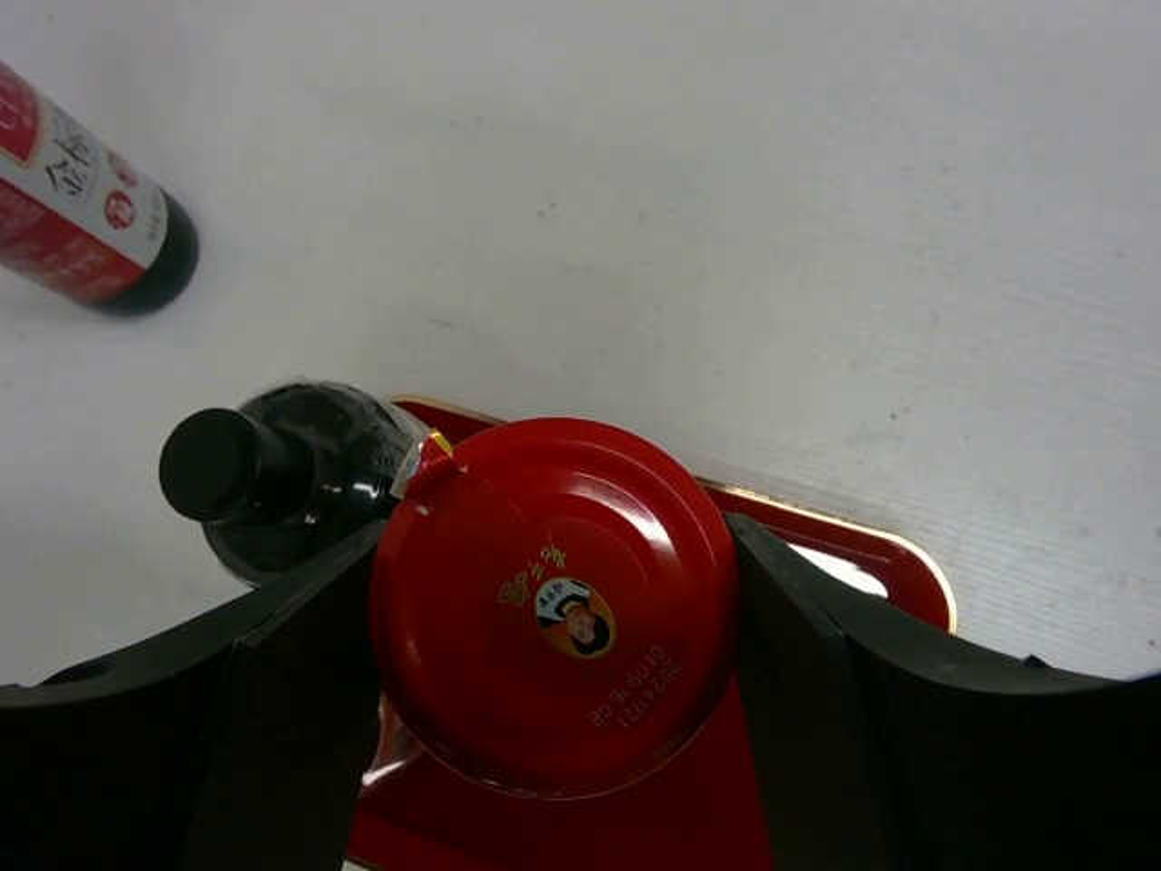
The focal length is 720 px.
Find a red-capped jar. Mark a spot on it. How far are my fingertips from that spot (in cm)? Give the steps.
Where the fingertips would meet: pixel (559, 534), depth ≈ 14.9 cm
Red-capped jar: pixel (554, 588), depth ≈ 11.9 cm
Ahead = object depth − fingertip depth = 11.9 − 14.9 = -3.0 cm
Right of the fingertips ≈ 0.0 cm
Down from the fingertips ≈ 0.5 cm
Distance = √(ahead² + right² + down²) = √((-3.0)² + 0.0² + 0.5²) = 3.0 cm
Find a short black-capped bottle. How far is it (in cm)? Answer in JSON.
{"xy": [280, 476], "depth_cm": 15.9}
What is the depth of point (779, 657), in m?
0.106
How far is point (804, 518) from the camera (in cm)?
26.3
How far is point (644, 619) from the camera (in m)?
0.118
